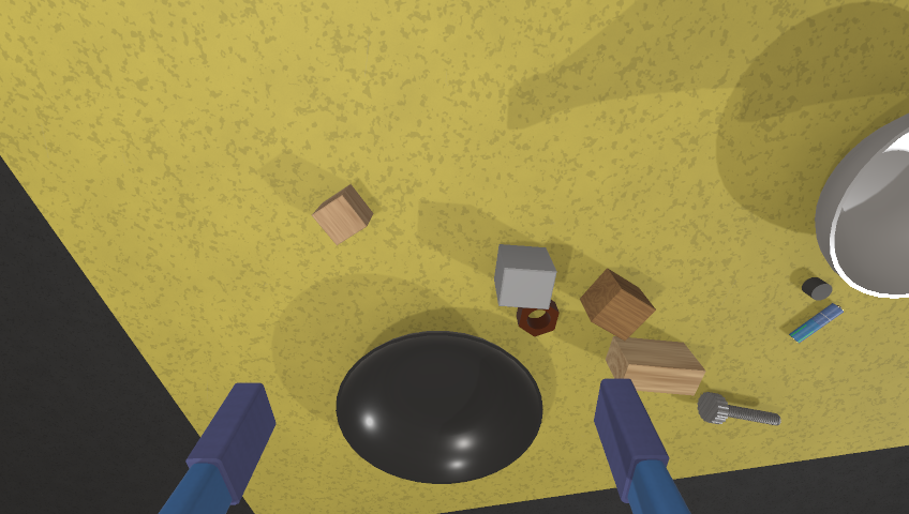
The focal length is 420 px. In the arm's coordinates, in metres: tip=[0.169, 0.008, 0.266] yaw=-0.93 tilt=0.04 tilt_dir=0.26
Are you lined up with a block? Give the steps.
Block: pixel (343, 214)
Spot straight below the gripper: (446, 179)
Gap right in the picture ≈ -0.076 m
Gap up in the picture ≈ -0.016 m
Picture right, in the arm's axes = (cos(yaw), sin(yaw)) = (cos(-0.93), sin(-0.93)) = (0.598, -0.802)
Picture up, in the arm's axes = (-sin(yaw), cos(yaw)) = (0.802, 0.598)
Move = gap right × picture right + gap up × picture up = -0.076 × (0.598, -0.802) + (-0.016) × (0.802, 0.598) = (-0.058, 0.051) m
Goal = tip + move = (0.169, 0.008) + (-0.058, 0.051) = (0.111, 0.059) m
Length of the move = √((-0.058)² + 0.051²) = 0.077 m
Lined up (within 0.02 m)? 0.077 ≥ 0.02, so no
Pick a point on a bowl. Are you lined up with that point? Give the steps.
Bowl: pixel (438, 407)
Spot straight below the gripper: (446, 179)
Gap right in the picture ≈ -0.016 m
Gap up in the picture ≈ -0.235 m
Picture right, in the arm's axes = (cos(yaw), sin(yaw)) = (cos(-0.93), sin(-0.93)) = (0.598, -0.802)
Picture up, in the arm's axes = (-sin(yaw), cos(yaw)) = (0.802, 0.598)
Move = gap right × picture right + gap up × picture up = -0.016 × (0.598, -0.802) + (-0.235) × (0.802, 0.598) = (-0.198, -0.128) m
Goal = tip + move = (0.169, 0.008) + (-0.198, -0.128) = (-0.029, -0.120) m
Length of the move = √((-0.198)² + (-0.128)²) = 0.236 m
Lined up (within 0.02 m)? 0.236 ≥ 0.02, so no
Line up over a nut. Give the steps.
Nut: pixel (538, 322)
Spot straight below the gripper: (446, 179)
Gap right in the picture ≈ 0.078 m
Gap up in the picture ≈ -0.132 m
Picture right, in the arm's axes = (cos(yaw), sin(yaw)) = (cos(-0.93), sin(-0.93)) = (0.598, -0.802)
Picture up, in the arm's axes = (-sin(yaw), cos(yaw)) = (0.802, 0.598)
Move = gap right × picture right + gap up × picture up = 0.078 × (0.598, -0.802) + (-0.132) × (0.802, 0.598) = (-0.059, -0.141) m
Goal = tip + move = (0.169, 0.008) + (-0.059, -0.141) = (0.110, -0.133) m
Length of the move = √((-0.059)² + (-0.141)²) = 0.153 m
Lined up already (within 0.02 m)? 0.153 ≥ 0.02, so no
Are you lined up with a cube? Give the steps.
Cube: pixel (616, 304)
Spot straight below the gripper: (446, 179)
Gap right in the picture ≈ 0.132 m
Gap up in the picture ≈ -0.095 m
Picture right, in the arm's axes = (cos(yaw), sin(yaw)) = (cos(-0.93), sin(-0.93)) = (0.598, -0.802)
Picture up, in the arm's axes = (-sin(yaw), cos(yaw)) = (0.802, 0.598)
Move = gap right × picture right + gap up × picture up = 0.132 × (0.598, -0.802) + (-0.095) × (0.802, 0.598) = (0.003, -0.163) m
Goal = tip + move = (0.169, 0.008) + (0.003, -0.163) = (0.172, -0.155) m
Length of the move = √(0.003² + (-0.163)²) = 0.163 m
Lined up (within 0.02 m)? 0.163 ≥ 0.02, so no
